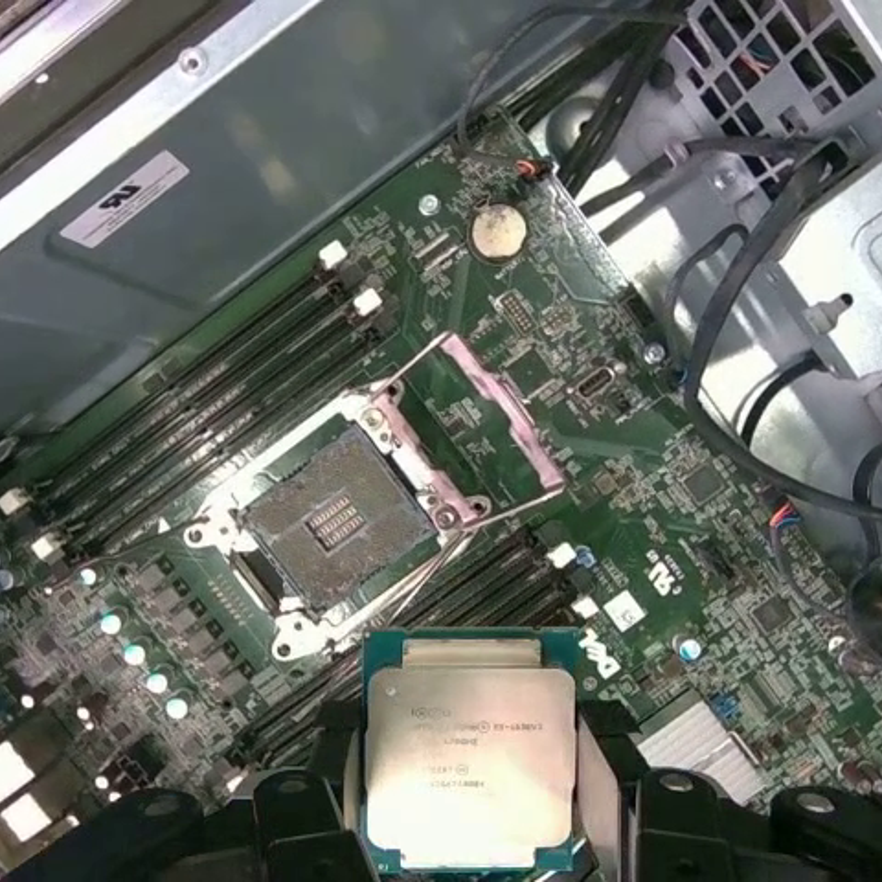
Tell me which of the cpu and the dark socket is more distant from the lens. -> The dark socket.
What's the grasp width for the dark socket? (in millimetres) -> About 58 mm.
